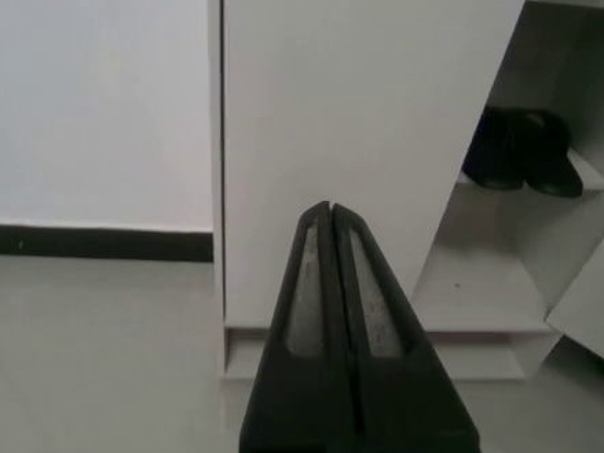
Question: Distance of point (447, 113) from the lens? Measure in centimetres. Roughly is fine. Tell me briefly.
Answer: In this image, the depth of point (447, 113) is roughly 43 centimetres.

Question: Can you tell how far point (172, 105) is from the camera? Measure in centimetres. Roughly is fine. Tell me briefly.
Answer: Relative to the camera, point (172, 105) sits at a depth of 69 centimetres.

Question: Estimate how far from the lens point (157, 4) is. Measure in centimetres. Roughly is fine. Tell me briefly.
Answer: From where the picture was taken, point (157, 4) is about 61 centimetres away.

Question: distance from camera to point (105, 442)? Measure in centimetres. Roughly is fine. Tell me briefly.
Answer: Point (105, 442) sits 62 centimetres from the camera.

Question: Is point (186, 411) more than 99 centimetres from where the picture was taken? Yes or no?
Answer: no

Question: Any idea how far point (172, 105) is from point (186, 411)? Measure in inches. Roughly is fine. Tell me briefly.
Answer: The distance from point (172, 105) to point (186, 411) is 18 inches.

